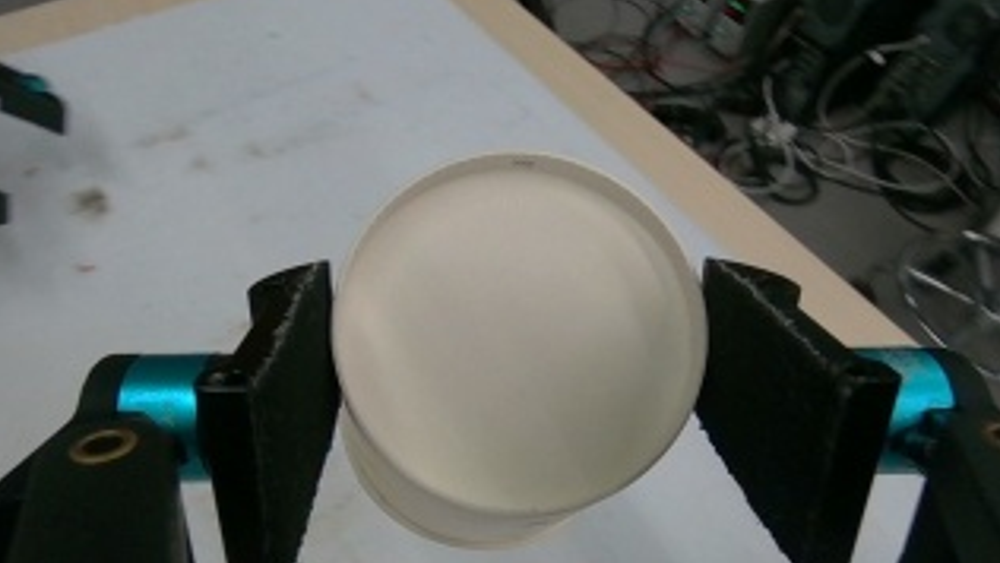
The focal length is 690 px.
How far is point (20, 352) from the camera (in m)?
0.386
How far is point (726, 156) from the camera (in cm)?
144.9
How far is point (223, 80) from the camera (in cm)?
52.1
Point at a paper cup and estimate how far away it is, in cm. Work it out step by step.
Pixel: (520, 343)
Opposite edges: (419, 180), (596, 501)
Span in the image = sqrt((596 - 419)^2 + (501 - 180)^2) = 367 px
Actual span: about 5.3 cm
Depth = focal length * actual span / span in the image = 690 * 5.3 / 367 = 10.0 cm
